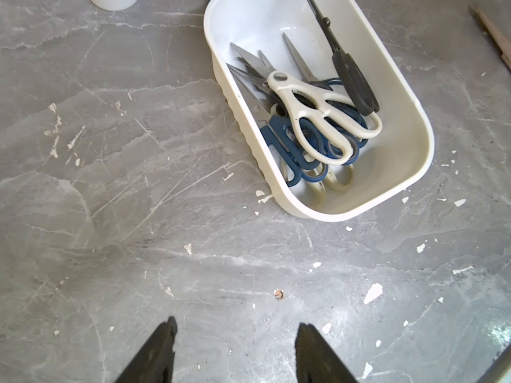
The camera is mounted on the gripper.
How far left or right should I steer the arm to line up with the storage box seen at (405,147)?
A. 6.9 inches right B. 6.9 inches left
A. 6.9 inches right
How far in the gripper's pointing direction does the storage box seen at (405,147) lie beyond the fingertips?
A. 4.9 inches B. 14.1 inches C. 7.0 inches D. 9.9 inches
C. 7.0 inches
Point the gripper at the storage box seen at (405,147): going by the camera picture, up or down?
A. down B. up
B. up
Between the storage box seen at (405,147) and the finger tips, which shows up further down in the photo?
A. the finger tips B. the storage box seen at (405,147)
A. the finger tips
